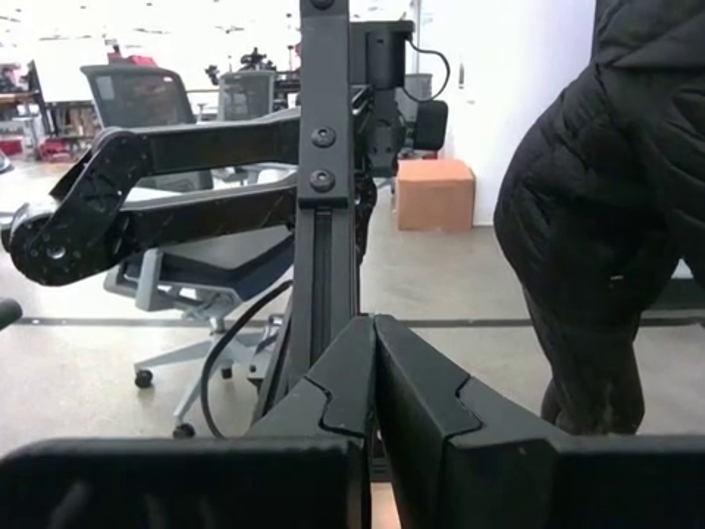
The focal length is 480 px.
Looking at pixel (x=444, y=337) and pixel (x=398, y=360), what sits nearer the lens is pixel (x=398, y=360).
Pixel (x=428, y=388) is at a depth of 7.1 cm.
The depth at pixel (x=310, y=390) is 7.0 cm.
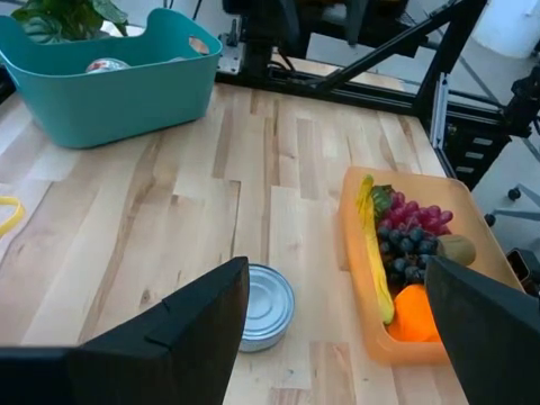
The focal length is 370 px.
Looking at pixel (x=96, y=204) and pixel (x=334, y=150), what sits nearer the lens is pixel (x=96, y=204).
Pixel (x=296, y=216) is at a depth of 50.7 cm.
The depth at pixel (x=140, y=43) is 64.3 cm.
